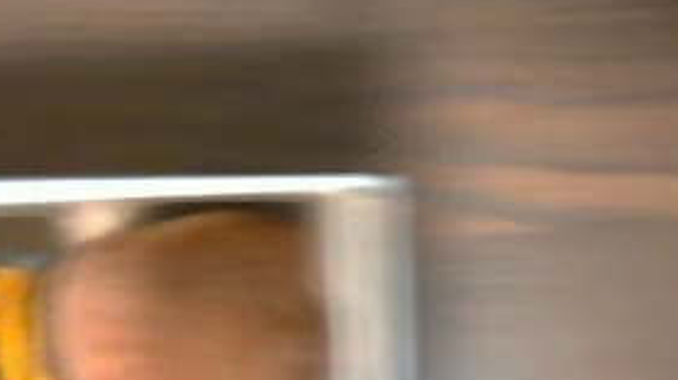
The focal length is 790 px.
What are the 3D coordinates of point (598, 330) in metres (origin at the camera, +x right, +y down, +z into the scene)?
(0.097, 0.052, 0.293)

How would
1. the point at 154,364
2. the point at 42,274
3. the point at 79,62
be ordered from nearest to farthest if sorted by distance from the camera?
the point at 154,364 → the point at 42,274 → the point at 79,62

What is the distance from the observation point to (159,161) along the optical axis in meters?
0.310

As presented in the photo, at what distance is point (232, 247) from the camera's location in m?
0.236

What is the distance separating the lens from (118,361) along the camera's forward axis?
0.216 m

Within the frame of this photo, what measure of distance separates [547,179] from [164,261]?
0.148 metres

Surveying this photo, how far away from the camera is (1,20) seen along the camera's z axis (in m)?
0.317

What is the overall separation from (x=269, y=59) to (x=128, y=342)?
13.4cm

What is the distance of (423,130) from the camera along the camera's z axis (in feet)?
0.990

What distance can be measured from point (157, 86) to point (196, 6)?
0.114 feet

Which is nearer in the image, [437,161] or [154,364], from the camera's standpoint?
[154,364]

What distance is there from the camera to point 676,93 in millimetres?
295

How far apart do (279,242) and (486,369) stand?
4.08 inches

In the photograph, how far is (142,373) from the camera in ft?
0.699

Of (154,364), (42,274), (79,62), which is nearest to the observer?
(154,364)

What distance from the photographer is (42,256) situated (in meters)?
0.305

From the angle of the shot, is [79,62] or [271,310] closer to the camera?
[271,310]

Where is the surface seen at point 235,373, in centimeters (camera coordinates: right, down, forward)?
(-2.9, 5.1, 21.9)

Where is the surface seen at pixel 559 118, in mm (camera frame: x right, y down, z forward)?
(83, -27, 298)

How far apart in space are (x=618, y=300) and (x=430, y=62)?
0.114m

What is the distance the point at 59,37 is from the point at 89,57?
14 mm

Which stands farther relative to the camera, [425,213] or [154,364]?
[425,213]

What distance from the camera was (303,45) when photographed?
0.307 m
